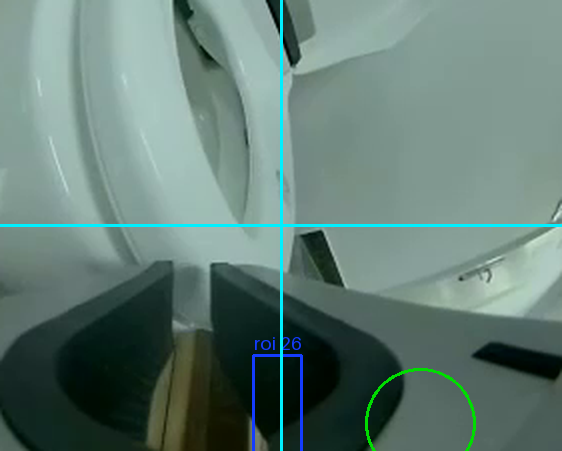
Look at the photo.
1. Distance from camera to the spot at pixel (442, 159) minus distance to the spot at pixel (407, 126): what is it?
15.0 centimetres
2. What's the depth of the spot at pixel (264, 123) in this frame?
38.4 centimetres
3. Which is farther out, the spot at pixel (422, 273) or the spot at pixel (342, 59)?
The spot at pixel (422, 273)
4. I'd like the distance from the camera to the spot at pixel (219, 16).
31.2 centimetres
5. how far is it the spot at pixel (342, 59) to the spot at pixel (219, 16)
29.3 centimetres
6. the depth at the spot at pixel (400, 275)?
179.4 centimetres
